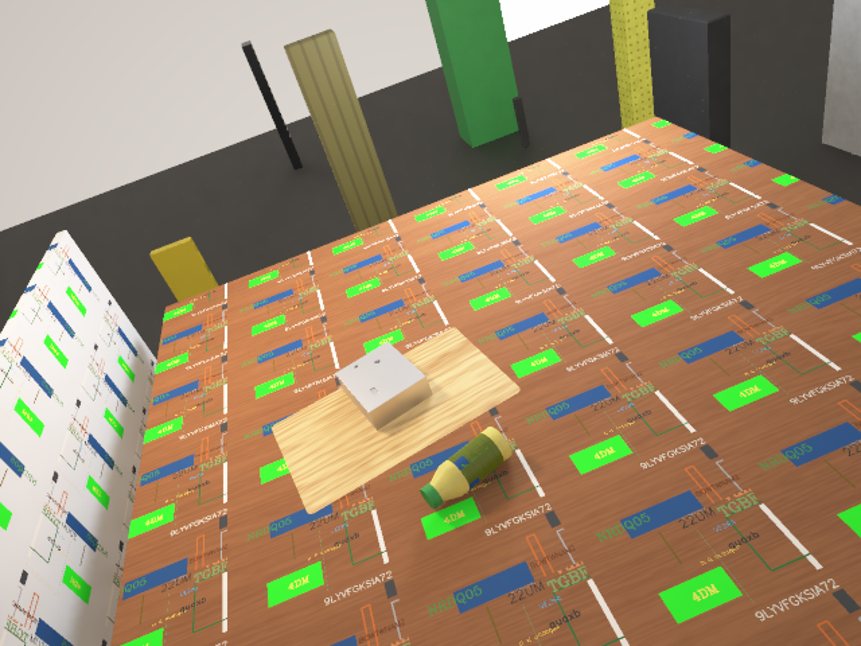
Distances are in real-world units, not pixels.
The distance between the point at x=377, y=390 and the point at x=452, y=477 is 224 millimeters.
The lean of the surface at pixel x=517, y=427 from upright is 90 deg.
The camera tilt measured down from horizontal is 35 deg.
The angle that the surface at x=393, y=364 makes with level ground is 0 deg.
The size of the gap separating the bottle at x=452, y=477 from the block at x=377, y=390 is 148 millimeters.
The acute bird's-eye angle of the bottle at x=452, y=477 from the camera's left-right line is 36 deg.
